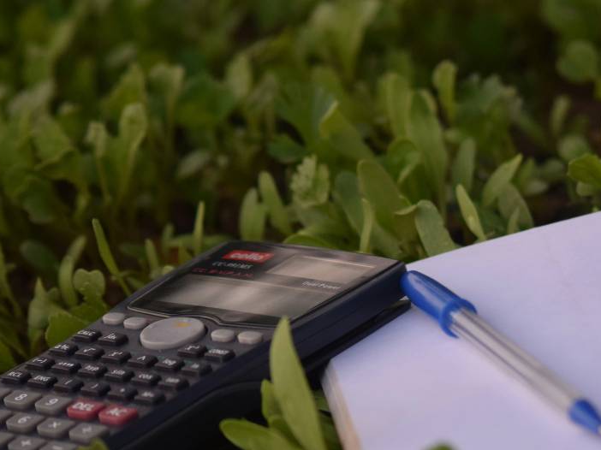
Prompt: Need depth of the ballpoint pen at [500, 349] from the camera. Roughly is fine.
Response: ~750 millimeters

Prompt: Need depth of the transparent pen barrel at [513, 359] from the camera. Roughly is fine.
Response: ~742 millimeters

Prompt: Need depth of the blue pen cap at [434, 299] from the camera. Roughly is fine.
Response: ~791 millimeters

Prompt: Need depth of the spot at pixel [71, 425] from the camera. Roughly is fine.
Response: ~753 millimeters

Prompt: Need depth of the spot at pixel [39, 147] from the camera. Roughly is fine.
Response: ~1035 millimeters

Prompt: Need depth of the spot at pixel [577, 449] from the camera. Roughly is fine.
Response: ~693 millimeters

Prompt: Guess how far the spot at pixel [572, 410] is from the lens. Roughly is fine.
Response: ~701 millimeters

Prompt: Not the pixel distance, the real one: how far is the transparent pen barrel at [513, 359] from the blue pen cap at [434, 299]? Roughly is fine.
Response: ~68 millimeters

